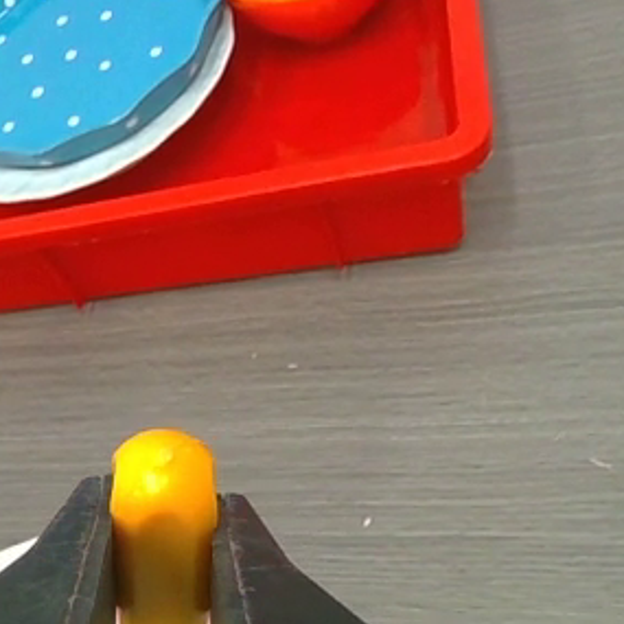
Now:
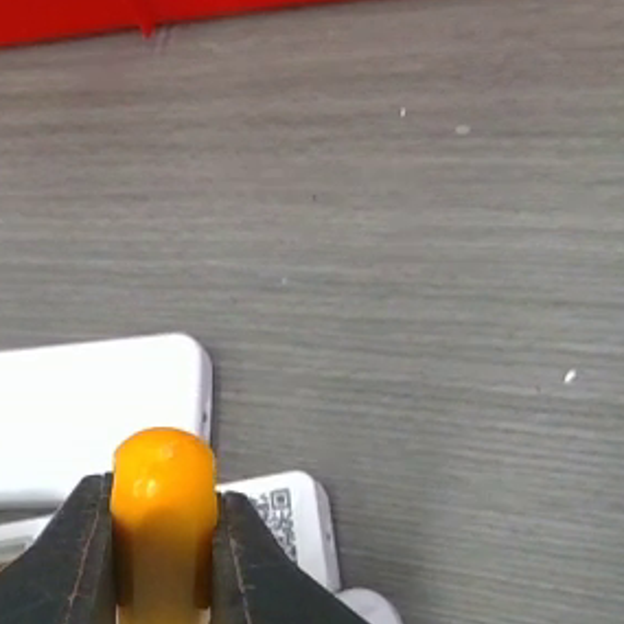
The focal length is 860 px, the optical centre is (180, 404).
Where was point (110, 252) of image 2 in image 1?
[57, 458]
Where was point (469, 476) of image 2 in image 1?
hidden
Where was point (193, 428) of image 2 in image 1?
hidden
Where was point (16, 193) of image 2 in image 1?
out of view
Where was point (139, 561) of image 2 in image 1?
moved
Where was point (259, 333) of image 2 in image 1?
hidden
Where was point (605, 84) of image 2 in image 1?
[377, 334]
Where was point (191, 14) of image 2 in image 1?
[109, 293]
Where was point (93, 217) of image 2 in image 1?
[44, 434]
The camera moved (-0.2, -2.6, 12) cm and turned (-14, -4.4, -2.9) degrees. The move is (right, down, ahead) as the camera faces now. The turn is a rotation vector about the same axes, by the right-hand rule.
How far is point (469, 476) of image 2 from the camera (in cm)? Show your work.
Match in image 1: hidden, so can't triangulate
Depth by eye: about 23.8 cm
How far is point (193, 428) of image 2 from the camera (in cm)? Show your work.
Match in image 1: hidden, so can't triangulate
Depth by eye: about 25.8 cm
